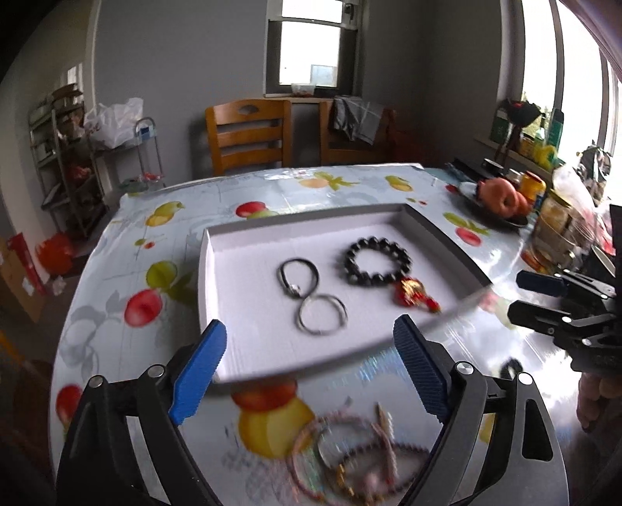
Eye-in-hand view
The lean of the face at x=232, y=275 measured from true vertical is 90°.
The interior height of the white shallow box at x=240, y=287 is 32 millimeters.
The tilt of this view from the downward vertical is 51°.
